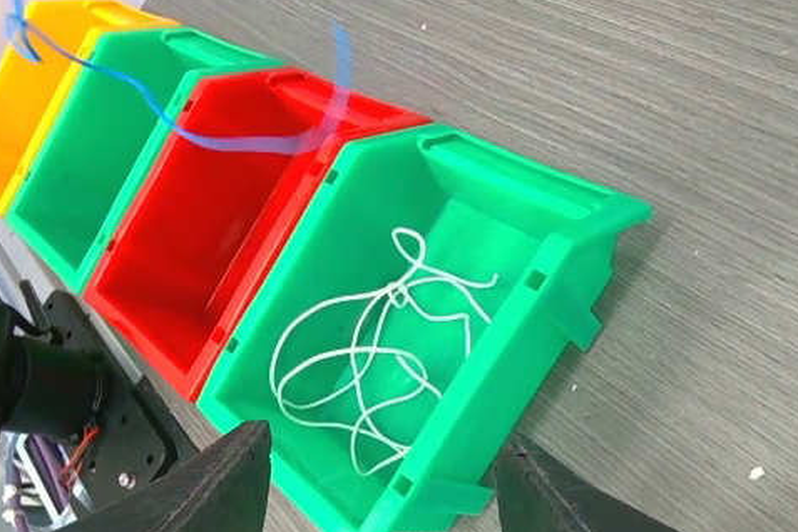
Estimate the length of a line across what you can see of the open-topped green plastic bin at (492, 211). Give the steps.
Actual span ≈ 18.1 cm
Edge pixels: (308, 514), (519, 157)
Span in pixels = √((519 − 308)² + (514 − 157)²) = 415 px
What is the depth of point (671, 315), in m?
0.281
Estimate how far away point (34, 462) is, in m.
0.483
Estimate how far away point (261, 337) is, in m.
0.299
